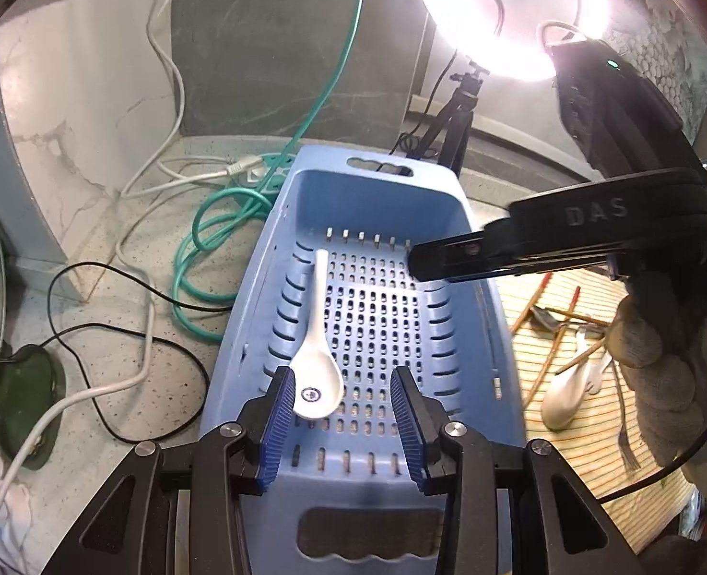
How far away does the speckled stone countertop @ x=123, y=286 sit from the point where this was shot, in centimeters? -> About 24.8 cm.
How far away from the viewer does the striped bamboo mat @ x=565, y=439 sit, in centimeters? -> 18.1 cm or so.
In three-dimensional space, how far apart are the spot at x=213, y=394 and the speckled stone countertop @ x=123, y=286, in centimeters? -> Straight line: 21.9 cm.
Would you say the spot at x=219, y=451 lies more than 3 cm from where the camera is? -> Yes
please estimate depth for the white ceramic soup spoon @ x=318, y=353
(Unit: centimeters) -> About 22.1 cm.
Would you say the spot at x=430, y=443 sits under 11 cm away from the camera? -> Yes
